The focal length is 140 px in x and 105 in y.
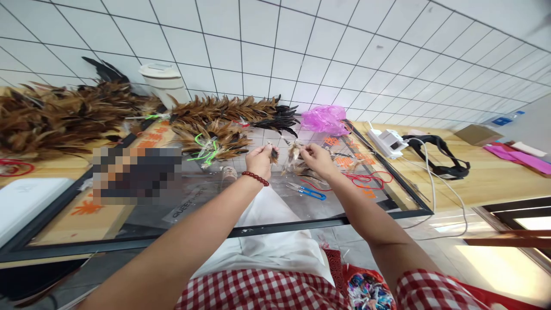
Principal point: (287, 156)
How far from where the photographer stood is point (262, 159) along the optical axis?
30.0cm

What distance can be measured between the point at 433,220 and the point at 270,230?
1842 millimetres

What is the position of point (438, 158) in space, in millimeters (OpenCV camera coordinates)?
(699, 10, 629)

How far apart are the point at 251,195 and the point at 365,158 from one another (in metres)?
0.446

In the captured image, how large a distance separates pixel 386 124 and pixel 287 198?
0.995m

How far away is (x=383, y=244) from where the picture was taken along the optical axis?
0.806 feet

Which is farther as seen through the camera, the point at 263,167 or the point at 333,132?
the point at 333,132

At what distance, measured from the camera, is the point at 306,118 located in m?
0.543

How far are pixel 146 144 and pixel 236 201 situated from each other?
34.3 cm

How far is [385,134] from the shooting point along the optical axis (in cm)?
57.1

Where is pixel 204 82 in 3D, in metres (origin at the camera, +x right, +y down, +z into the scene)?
(-0.308, -0.364, 0.508)

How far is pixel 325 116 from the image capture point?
20.24 inches

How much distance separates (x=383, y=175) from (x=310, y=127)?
35.0cm

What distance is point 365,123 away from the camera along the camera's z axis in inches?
30.41

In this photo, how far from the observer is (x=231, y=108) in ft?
1.524

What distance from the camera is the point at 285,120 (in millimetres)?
493

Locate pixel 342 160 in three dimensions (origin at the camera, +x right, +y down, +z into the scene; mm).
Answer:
(189, 20, 462)

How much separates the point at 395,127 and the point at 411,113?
0.117m

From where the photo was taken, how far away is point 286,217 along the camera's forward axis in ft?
1.365
